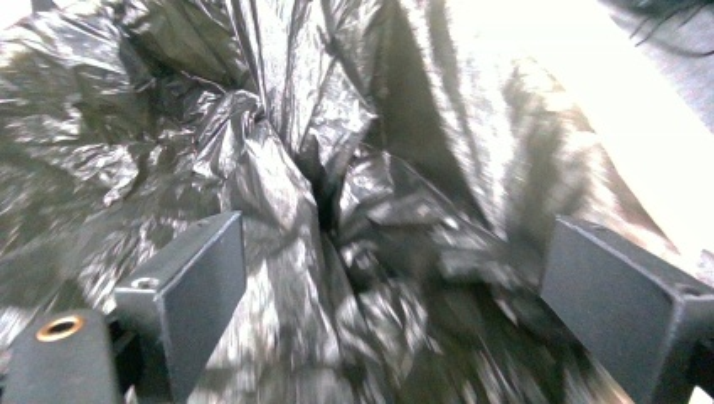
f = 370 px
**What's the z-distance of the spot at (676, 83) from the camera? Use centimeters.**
125.7 cm

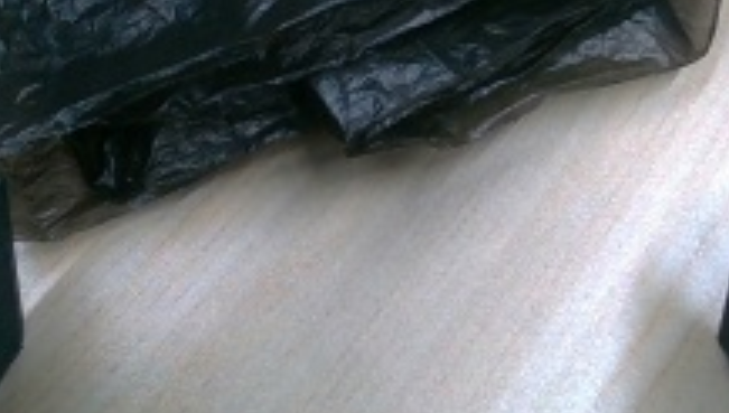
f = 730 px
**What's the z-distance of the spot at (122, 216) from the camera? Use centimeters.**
10.4 cm

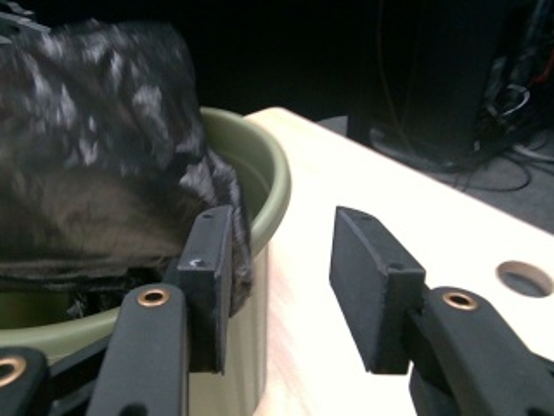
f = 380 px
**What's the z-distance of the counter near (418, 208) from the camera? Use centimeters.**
49.6 cm

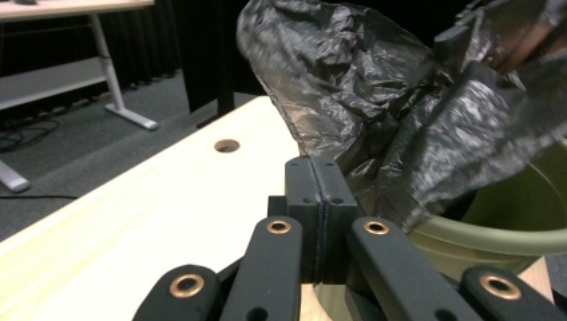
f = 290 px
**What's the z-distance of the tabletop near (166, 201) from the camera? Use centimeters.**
43.3 cm

